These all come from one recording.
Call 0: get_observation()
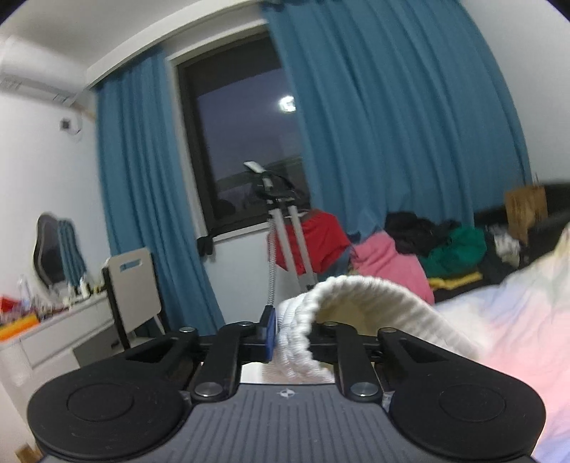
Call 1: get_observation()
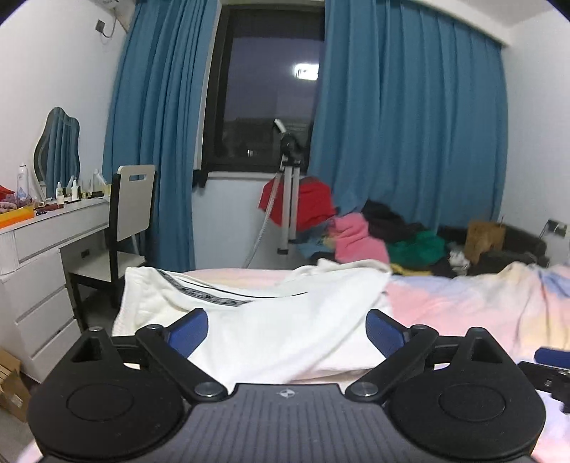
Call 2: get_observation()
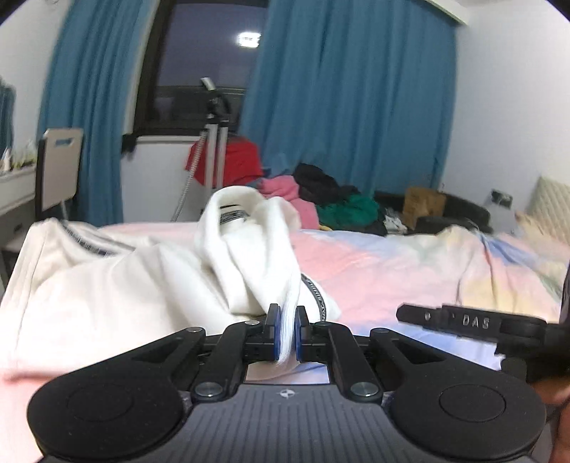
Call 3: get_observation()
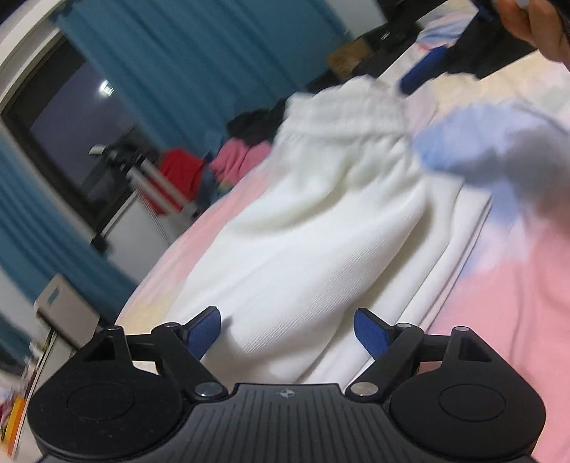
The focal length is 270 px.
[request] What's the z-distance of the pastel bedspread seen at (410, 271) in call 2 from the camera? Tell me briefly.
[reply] I'd estimate 0.56 m.
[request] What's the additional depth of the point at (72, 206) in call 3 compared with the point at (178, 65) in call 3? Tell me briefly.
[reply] Just about 0.22 m.
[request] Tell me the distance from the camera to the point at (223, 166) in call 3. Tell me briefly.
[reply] 1.40 m, roughly.
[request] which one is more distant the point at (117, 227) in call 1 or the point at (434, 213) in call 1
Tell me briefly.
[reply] It would be the point at (434, 213) in call 1.
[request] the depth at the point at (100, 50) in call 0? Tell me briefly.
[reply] The point at (100, 50) in call 0 sits about 1.44 m away.
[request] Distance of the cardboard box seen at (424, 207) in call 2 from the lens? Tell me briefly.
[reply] 1.65 m.
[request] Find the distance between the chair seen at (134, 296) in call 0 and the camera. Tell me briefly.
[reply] 1.24 m.
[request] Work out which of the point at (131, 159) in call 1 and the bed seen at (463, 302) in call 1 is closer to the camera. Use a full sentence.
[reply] The nearer one is the bed seen at (463, 302) in call 1.
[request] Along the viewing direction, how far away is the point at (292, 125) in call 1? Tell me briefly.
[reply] Depth: 1.85 m.
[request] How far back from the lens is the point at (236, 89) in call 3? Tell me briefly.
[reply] Around 1.49 m.
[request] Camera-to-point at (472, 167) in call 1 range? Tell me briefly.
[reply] About 1.63 m.
